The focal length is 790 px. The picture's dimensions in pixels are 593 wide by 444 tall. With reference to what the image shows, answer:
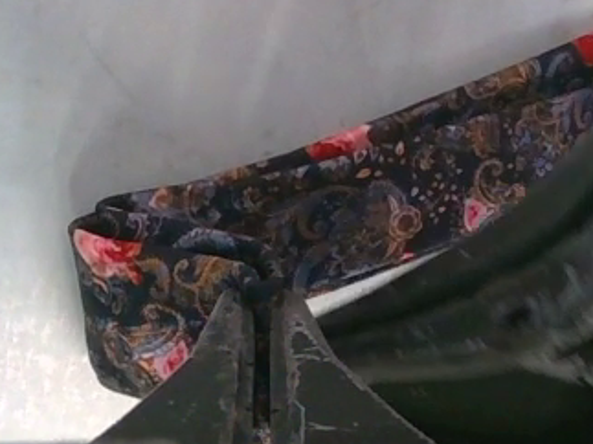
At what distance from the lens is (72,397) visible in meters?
0.18

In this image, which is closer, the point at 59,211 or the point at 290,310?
the point at 290,310

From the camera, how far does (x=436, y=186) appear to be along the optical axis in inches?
8.20

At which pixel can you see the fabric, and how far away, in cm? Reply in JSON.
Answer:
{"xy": [360, 184], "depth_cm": 20.0}

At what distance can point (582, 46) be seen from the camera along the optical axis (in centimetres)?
22.6

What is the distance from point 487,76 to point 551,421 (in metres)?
0.12

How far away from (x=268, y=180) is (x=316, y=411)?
4.31 inches

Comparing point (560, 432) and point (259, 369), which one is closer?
point (259, 369)

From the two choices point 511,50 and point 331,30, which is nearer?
point 331,30

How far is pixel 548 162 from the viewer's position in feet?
0.72

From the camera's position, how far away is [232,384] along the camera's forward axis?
0.10 metres

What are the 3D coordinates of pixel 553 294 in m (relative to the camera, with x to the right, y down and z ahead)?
(0.037, 0.010, 0.115)

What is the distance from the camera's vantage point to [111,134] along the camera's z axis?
0.571ft

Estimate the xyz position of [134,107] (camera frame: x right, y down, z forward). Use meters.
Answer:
(-0.036, -0.026, 0.175)

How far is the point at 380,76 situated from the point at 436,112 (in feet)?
0.06

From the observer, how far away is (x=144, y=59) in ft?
0.57

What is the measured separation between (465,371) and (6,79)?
0.353ft

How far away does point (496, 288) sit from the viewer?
12.9 cm
